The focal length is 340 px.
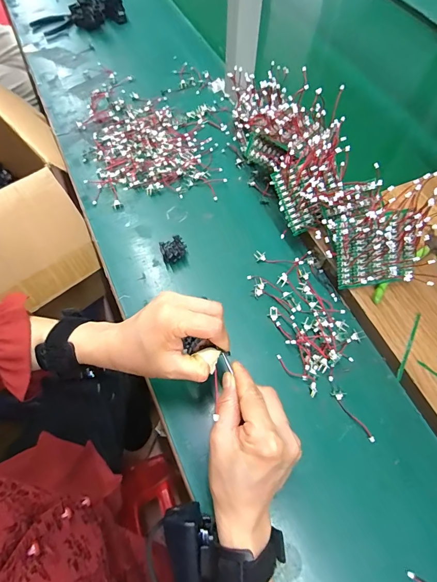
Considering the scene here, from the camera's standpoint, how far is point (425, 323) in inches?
15.49

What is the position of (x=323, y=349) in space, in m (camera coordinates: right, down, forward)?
(0.121, 0.067, 0.398)

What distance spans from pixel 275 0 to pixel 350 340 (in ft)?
4.249

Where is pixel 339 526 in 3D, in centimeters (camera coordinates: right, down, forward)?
(11.5, 22.4, 32.8)

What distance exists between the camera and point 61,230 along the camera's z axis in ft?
1.792

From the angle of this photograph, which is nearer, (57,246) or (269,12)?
(57,246)

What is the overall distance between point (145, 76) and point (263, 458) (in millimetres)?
687

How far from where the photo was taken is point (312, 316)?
0.418 meters

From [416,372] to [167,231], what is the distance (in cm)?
35.0

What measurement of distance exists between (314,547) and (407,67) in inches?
39.31

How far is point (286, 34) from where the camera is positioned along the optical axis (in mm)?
1168

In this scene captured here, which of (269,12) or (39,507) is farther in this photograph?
(269,12)

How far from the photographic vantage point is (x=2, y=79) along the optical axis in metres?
0.985

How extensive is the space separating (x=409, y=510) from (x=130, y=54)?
855mm

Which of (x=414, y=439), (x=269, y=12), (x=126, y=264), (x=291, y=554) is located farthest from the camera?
(x=269, y=12)

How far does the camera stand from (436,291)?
41.3 cm

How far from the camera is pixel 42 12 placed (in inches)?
30.09

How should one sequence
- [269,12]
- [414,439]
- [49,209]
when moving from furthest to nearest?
[269,12]
[49,209]
[414,439]

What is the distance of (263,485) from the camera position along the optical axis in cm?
26.4

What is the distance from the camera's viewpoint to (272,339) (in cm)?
40.7

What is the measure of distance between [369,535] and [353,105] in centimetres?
100.0

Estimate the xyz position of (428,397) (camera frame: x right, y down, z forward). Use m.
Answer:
(0.217, 0.109, 0.355)
